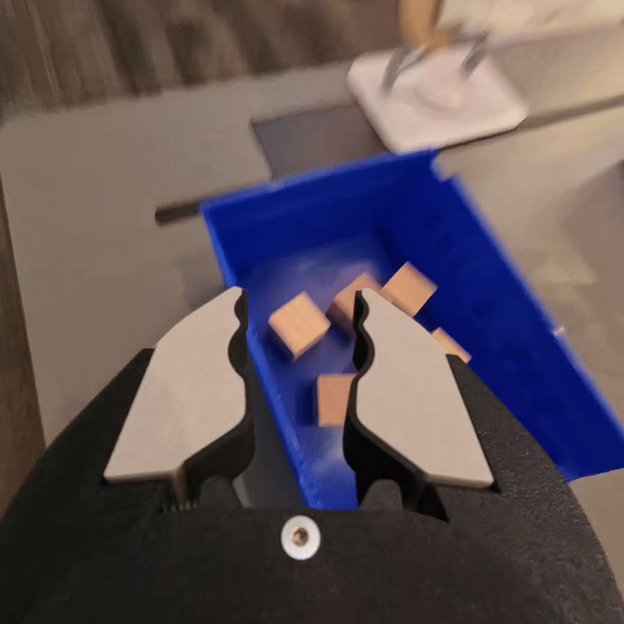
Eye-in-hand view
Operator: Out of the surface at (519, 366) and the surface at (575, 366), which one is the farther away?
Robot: surface at (519, 366)
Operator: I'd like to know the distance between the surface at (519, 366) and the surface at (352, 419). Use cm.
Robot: 25.8
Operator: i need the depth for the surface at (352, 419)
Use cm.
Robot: 7.4
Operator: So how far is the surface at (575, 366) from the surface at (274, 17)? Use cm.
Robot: 205.1
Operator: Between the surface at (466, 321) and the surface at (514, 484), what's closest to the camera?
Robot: surface at (514, 484)
